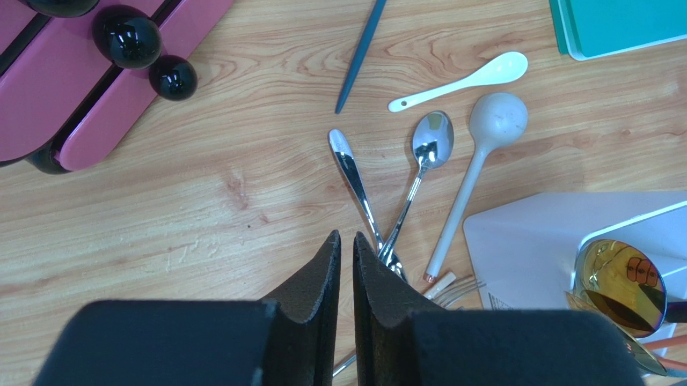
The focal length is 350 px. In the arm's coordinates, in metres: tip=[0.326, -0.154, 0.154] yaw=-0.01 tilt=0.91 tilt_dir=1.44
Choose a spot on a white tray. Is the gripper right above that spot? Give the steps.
White tray: at (548, 233)
Spot straight below the gripper: (323, 222)
Error right in the image ≈ 0.126 m
Error up in the image ≈ -0.001 m
Image right, in the arm's axes = (cos(yaw), sin(yaw)) = (cos(-0.01), sin(-0.01)) = (1.000, -0.010)
Image up, in the arm's axes = (-sin(yaw), cos(yaw)) = (0.010, 1.000)
Move = error right × image right + error up × image up = 0.126 × (1.000, -0.010) + (-0.001) × (0.010, 1.000) = (0.126, -0.002) m
Target = tip + move = (0.326, -0.154) + (0.126, -0.002) = (0.452, -0.156) m
Length of the move = √(0.126² + (-0.002)²) = 0.126 m
Lined up (within 0.02 m)? 0.126 ≥ 0.02, so no
